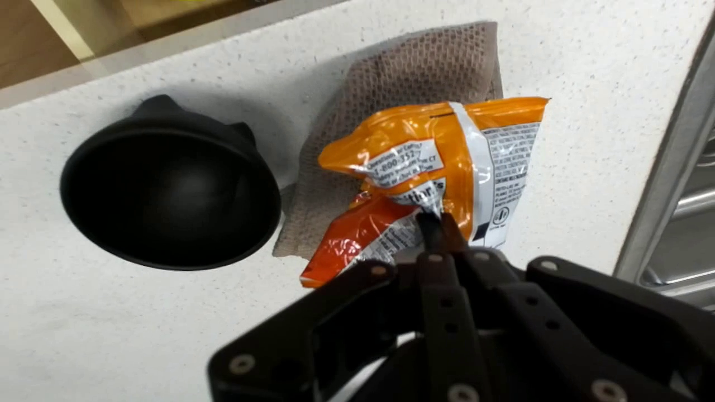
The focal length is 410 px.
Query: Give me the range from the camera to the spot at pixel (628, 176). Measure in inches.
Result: 15.7 inches
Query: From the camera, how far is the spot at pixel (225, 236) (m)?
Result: 0.303 metres
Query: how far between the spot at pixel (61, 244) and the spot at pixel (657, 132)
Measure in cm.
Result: 51.7 centimetres
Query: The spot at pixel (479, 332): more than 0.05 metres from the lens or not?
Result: yes
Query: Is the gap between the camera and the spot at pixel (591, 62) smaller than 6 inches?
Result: no
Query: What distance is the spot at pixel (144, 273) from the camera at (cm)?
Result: 37.3 centimetres
